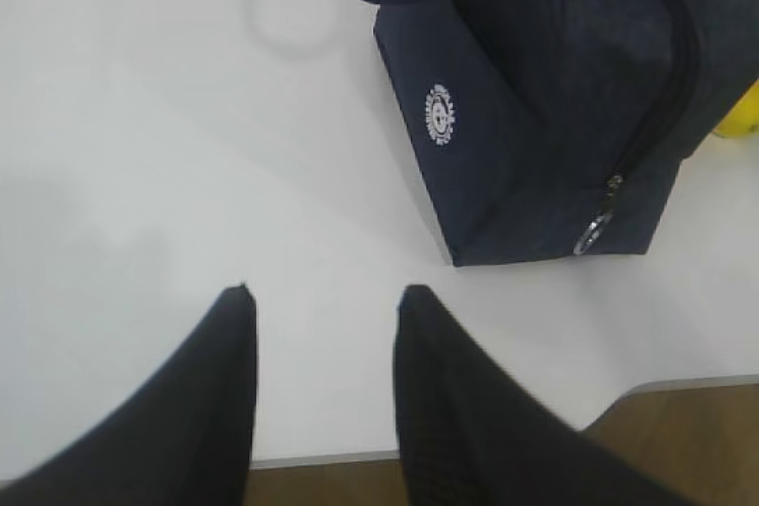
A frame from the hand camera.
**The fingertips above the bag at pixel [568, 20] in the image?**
No.

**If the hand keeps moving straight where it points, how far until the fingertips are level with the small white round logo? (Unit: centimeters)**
25.9 cm.

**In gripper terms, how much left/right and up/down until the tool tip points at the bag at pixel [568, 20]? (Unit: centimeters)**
Right 9.4 cm, then up 2.9 cm.

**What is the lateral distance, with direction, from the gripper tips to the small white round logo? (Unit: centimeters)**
Right 6.4 cm.

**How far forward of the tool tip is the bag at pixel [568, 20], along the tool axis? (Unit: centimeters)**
16.7 cm.

